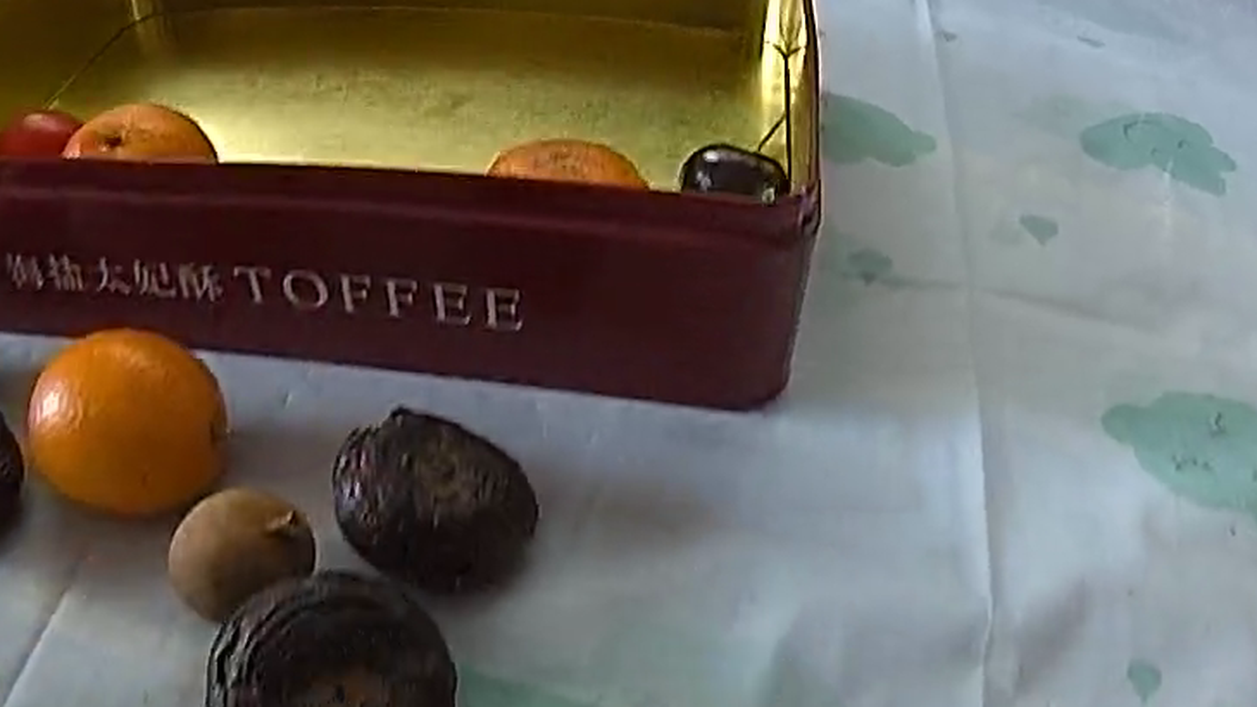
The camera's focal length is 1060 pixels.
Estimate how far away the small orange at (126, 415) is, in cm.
19.7
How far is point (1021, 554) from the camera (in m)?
0.193
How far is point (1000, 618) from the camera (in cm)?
18.4
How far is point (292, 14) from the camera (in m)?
0.346
